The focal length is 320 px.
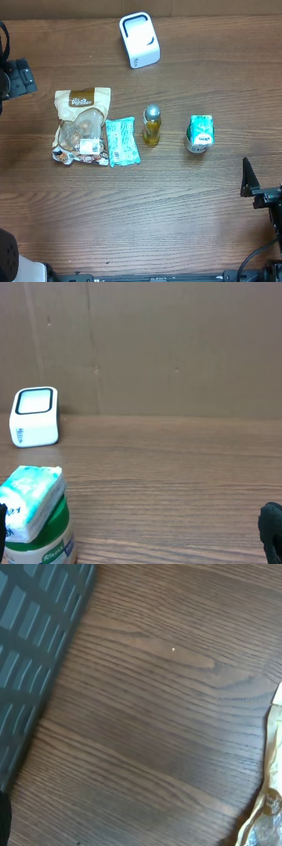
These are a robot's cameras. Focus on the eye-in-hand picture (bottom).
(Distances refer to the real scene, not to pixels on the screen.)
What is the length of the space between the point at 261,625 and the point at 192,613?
7.0 cm

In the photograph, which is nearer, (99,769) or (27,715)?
(27,715)

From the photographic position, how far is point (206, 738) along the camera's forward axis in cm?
30.8

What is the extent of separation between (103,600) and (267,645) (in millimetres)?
176

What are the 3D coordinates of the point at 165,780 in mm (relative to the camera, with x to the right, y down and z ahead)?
(24, 73, 311)

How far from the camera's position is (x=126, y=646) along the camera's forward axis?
1.077 feet

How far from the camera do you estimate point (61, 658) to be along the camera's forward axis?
0.309m

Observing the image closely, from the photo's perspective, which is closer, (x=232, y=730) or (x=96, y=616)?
(x=232, y=730)

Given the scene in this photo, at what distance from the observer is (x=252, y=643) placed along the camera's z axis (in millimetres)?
309

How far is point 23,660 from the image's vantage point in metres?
0.233

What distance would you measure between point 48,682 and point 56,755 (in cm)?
7.9

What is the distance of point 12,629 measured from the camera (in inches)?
8.03

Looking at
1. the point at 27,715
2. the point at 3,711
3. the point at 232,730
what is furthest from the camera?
the point at 232,730

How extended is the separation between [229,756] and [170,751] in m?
0.057

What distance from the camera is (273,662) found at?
304mm

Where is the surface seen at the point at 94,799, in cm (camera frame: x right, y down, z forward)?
(-4.6, 9.4, 32.1)

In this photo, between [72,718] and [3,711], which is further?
[72,718]

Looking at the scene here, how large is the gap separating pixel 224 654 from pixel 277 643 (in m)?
0.054

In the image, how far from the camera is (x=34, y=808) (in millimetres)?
329

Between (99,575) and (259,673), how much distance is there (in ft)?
0.650

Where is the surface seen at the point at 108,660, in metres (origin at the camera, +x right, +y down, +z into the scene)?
(-0.033, -0.047, 0.330)

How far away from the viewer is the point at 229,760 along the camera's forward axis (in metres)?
0.303

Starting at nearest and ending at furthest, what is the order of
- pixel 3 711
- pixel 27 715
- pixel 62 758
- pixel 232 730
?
pixel 3 711, pixel 27 715, pixel 232 730, pixel 62 758
